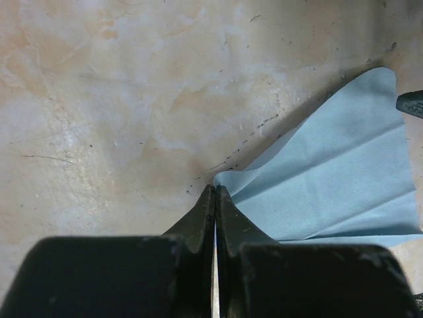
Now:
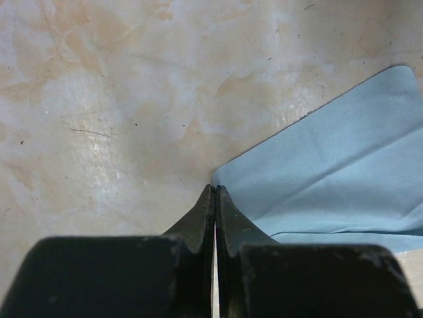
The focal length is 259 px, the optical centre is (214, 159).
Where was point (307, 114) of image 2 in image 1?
[264, 122]
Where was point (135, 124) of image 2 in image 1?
[90, 146]
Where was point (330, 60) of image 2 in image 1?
[281, 68]
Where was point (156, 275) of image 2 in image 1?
on the gripper
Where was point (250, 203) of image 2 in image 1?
hidden
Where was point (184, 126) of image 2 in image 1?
[141, 144]
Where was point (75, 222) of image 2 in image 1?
hidden
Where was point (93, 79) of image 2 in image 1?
[41, 103]
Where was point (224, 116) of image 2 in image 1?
[181, 131]
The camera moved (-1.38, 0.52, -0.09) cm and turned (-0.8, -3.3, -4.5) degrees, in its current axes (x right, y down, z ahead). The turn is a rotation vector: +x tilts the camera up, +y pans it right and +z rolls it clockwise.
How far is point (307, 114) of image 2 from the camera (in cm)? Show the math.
Match in image 1: (264, 122)
Lens distortion: small
Without the rotation = (264, 122) rotated by (0.8, 3.3, 4.5) degrees = (283, 122)
Parallax in x = 283 - 307 = -24 px
Pixels from centre = 283 - 214 = 69 px
Depth = (focal length * move right - pixels from centre * move ahead) / parallax = (259 * (-1.38) - 69 * (-0.09)) / (-24) = (-357.42 - (-6.21)) / (-24) = -351.21 / (-24) = 14.6 cm
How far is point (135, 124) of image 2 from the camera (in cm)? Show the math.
Match in image 1: (90, 146)
Lens distortion: small
Without the rotation = (90, 146) rotated by (0.8, 3.3, 4.5) degrees = (109, 134)
Parallax in x = 109 - 135 = -26 px
Pixels from centre = 109 - 214 = -105 px
Depth = (focal length * move right - pixels from centre * move ahead) / parallax = (259 * (-1.38) - (-105) * (-0.09)) / (-26) = (-357.42 - 9.45) / (-26) = -366.87 / (-26) = 14.1 cm
